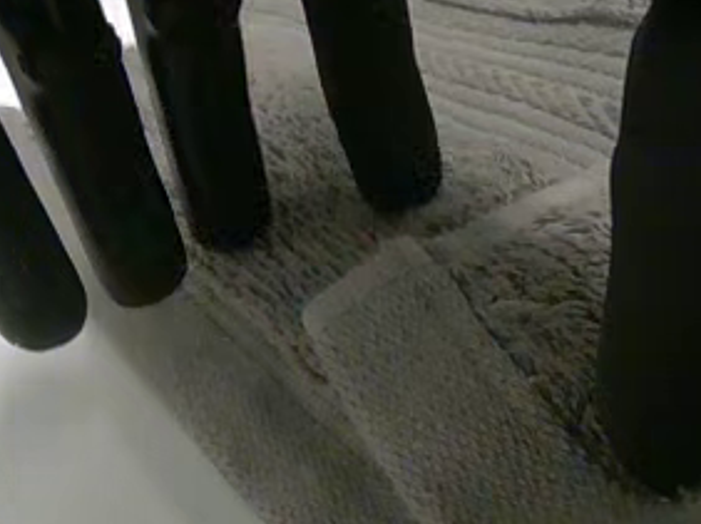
what is distance of the spot at pixel x=386, y=140 to the camera
A: 167 mm
B: 93 mm
Answer:
A: 167 mm
Give me the depth of the spot at pixel x=426, y=187.
A: 171 mm
B: 88 mm
Answer:
A: 171 mm
In terms of depth, which comes first from the camera: the spot at pixel x=115, y=497 or the spot at pixel x=369, y=162?
A: the spot at pixel x=369, y=162
B: the spot at pixel x=115, y=497
Answer:
B: the spot at pixel x=115, y=497
